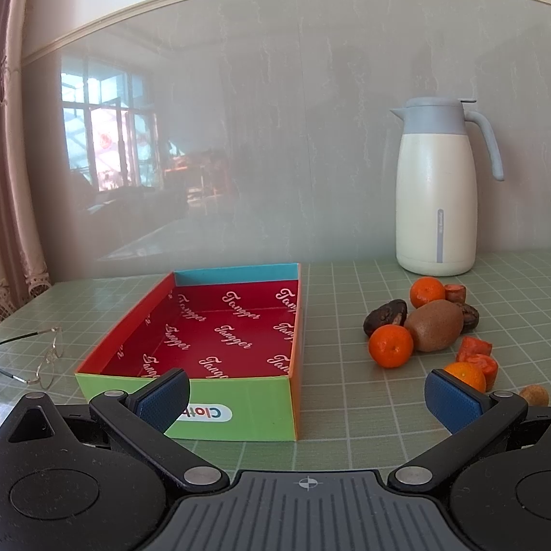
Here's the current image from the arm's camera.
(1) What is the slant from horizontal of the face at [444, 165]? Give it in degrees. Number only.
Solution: 81
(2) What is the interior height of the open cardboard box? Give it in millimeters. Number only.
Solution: 56
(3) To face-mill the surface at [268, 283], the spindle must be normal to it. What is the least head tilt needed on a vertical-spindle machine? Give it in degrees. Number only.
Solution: 85
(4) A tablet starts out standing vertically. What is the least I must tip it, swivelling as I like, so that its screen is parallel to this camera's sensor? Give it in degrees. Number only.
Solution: 20
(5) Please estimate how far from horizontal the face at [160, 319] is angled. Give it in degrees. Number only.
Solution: 88
